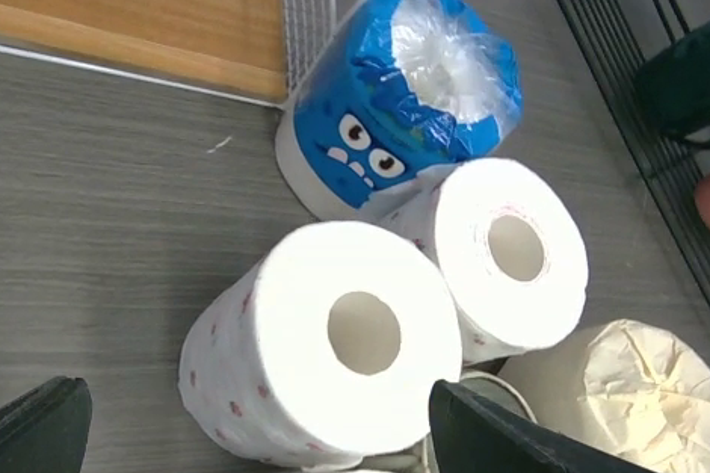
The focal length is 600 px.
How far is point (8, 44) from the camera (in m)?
0.346
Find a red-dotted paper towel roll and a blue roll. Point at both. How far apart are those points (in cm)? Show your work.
Red-dotted paper towel roll: at (311, 363), depth: about 24.8 cm
Blue roll: at (413, 94), depth: about 30.6 cm
Offset in the image plane: about 14.6 cm
Depth offset = 30.6 - 24.8 = 5.8 cm
Straight-line distance = sqrt(offset in the image plane^2 + depth offset^2) = sqrt(14.6^2 + 5.8^2) = 15.7 cm
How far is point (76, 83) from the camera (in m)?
0.360
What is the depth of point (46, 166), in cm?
34.0
